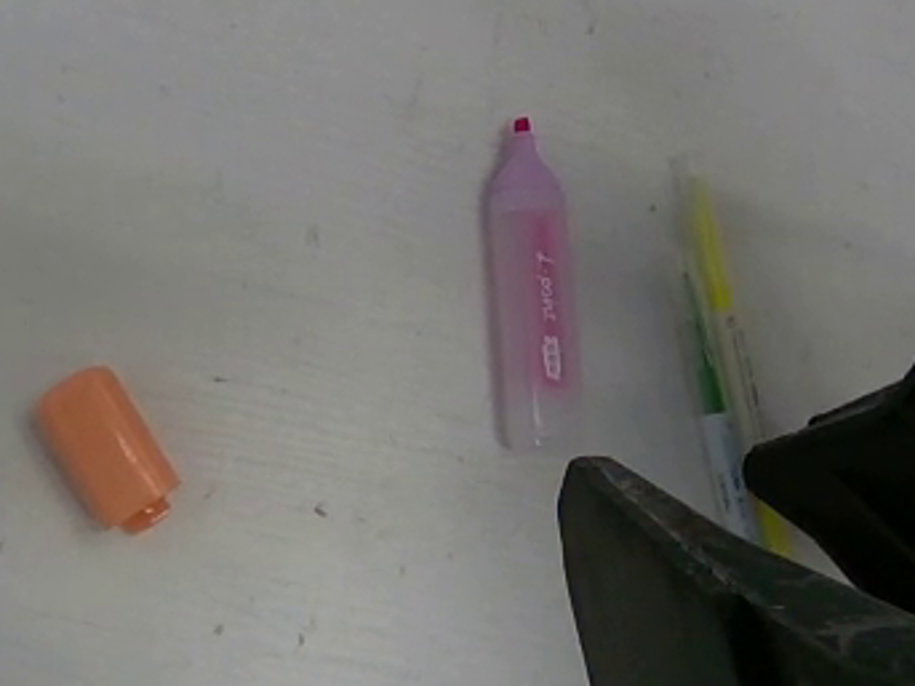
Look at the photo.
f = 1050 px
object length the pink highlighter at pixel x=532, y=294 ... 10.2cm
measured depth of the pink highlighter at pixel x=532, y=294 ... 31.1cm
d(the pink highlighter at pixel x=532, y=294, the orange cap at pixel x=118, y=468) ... 13.1cm
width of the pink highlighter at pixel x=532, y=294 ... 2.3cm
